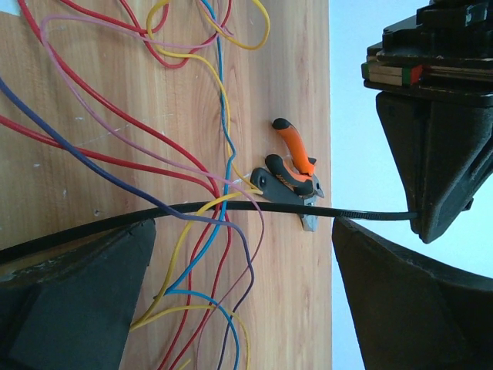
Are my fingertips within 80 mm of the pliers at (283, 185)?
no
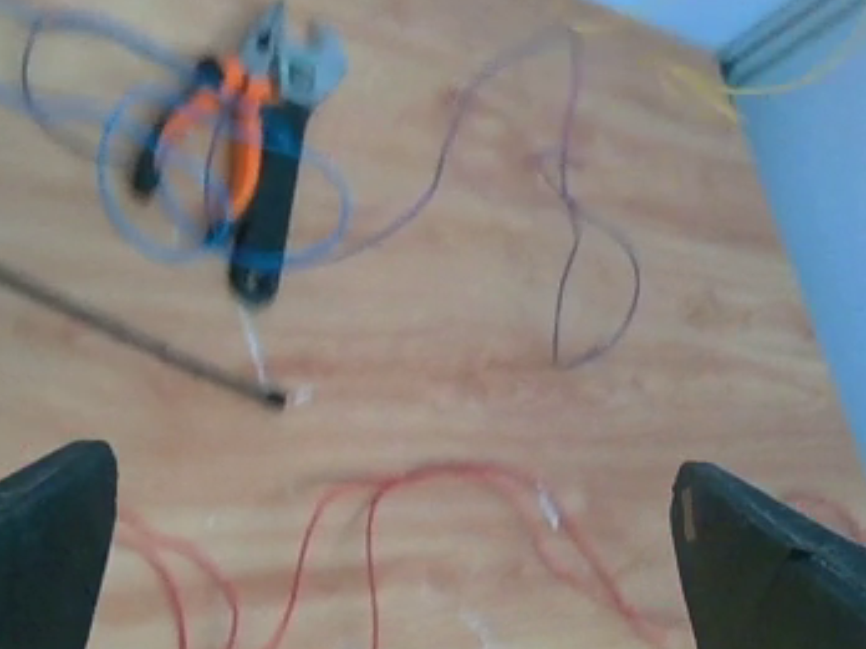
Are my fingertips within 720 mm of the orange-handled pliers at (232, 83)?
yes
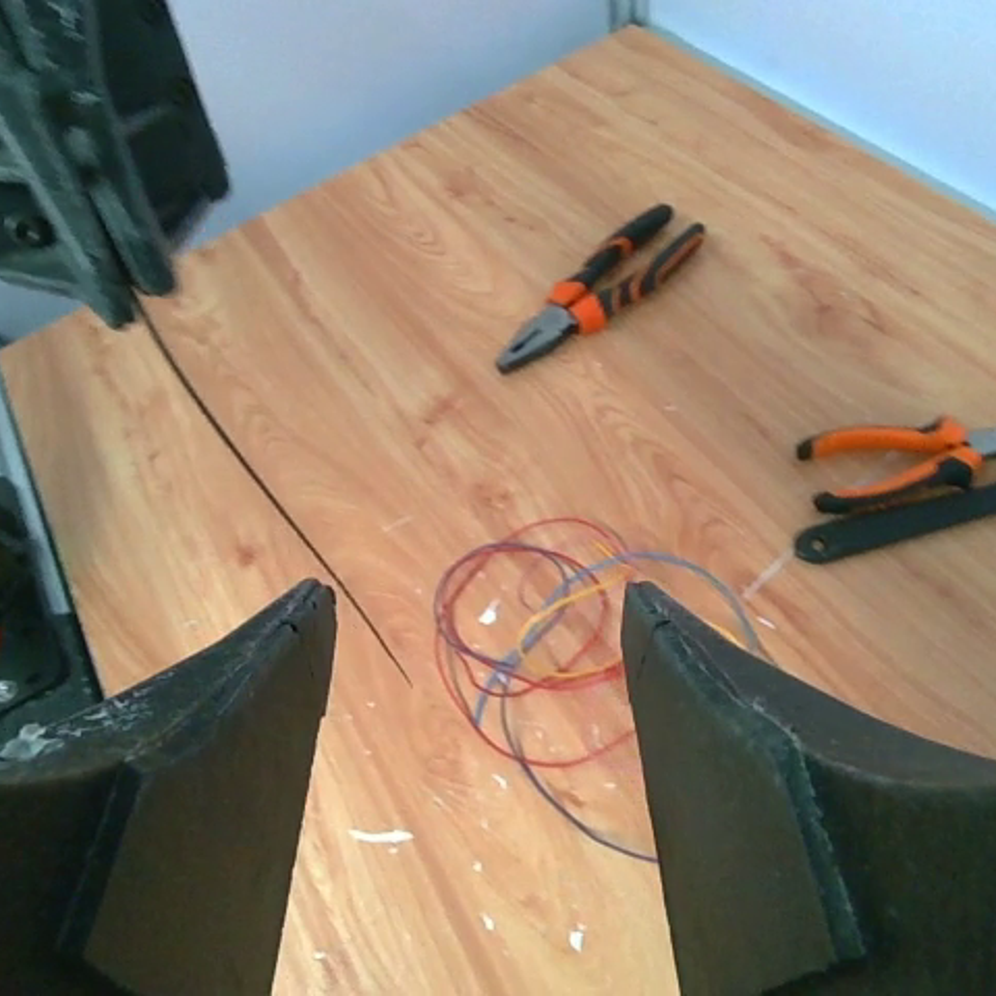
Are my fingertips within 300 mm of the orange-handled pliers at (955, 447)?
no
